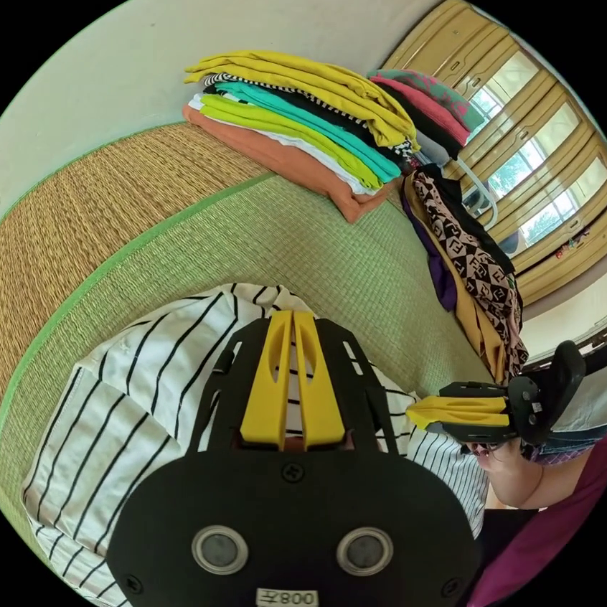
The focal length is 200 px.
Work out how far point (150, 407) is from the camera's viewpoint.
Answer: 98 mm
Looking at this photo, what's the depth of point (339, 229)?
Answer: 268 mm
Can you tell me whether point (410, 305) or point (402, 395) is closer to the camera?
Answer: point (402, 395)
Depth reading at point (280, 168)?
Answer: 262 mm
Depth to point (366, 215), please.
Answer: 327 mm
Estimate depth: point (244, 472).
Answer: 42 mm
